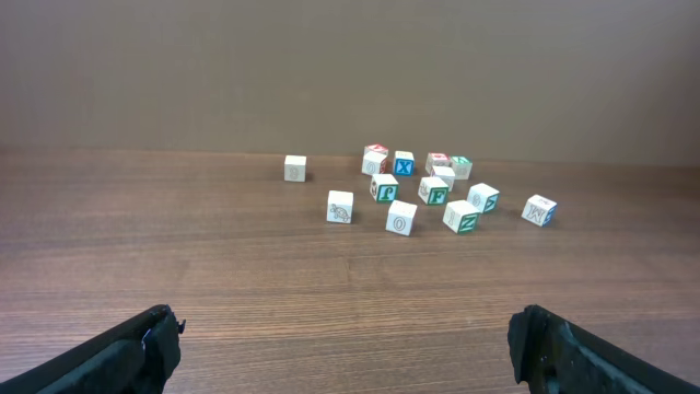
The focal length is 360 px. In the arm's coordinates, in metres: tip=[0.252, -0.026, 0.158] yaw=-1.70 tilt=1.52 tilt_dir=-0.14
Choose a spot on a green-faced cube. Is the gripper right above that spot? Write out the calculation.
Green-faced cube: at (461, 218)
Spot straight below the gripper: below the image
Offset right in the image ≈ 0.154 m
Offset up in the image ≈ 0.310 m
Image right, in the arm's axes = (cos(yaw), sin(yaw)) = (cos(-1.70), sin(-1.70)) = (-0.129, -0.992)
Image up, in the arm's axes = (-sin(yaw), cos(yaw)) = (0.992, -0.129)
Move = offset right × image right + offset up × image up = 0.154 × (-0.129, -0.992) + 0.310 × (0.992, -0.129) = (0.288, -0.193) m
Goal = tip + move = (0.252, -0.026) + (0.288, -0.193) = (0.540, -0.219) m
Length of the move = √(0.288² + (-0.193)²) = 0.347 m
Lined up (within 0.02 m)? 0.347 ≥ 0.02, so no
